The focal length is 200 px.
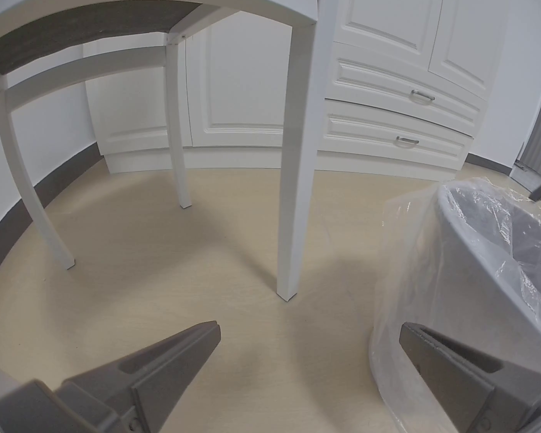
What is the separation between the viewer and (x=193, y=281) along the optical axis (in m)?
0.344

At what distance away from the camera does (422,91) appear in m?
0.521

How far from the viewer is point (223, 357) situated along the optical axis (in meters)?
0.240

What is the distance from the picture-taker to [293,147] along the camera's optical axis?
0.174 meters

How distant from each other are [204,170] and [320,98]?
0.648m

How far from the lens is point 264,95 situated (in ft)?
1.910

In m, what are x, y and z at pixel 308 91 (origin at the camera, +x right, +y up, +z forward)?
(0.027, 0.098, 0.140)

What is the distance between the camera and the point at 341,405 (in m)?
0.179

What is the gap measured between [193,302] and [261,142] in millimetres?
546

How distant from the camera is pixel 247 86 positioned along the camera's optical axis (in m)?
0.564

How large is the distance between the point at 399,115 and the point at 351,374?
79.1 centimetres

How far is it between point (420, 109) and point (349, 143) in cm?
31.4

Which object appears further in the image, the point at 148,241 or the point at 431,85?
the point at 431,85

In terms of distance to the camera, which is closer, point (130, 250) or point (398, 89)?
point (130, 250)

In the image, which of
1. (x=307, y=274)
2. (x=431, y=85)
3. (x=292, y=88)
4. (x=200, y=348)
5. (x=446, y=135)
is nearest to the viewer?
(x=200, y=348)

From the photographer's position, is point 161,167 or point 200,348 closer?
point 200,348

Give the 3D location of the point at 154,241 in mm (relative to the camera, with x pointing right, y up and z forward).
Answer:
(-262, -53, 426)

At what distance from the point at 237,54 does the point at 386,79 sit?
1.565ft

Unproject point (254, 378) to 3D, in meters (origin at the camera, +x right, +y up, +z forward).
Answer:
(-0.029, -0.210, 0.216)

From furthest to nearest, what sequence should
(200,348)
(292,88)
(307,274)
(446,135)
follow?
1. (446,135)
2. (307,274)
3. (292,88)
4. (200,348)

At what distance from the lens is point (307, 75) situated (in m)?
0.134

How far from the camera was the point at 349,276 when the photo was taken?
0.351 metres

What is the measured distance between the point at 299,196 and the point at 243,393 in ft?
0.827
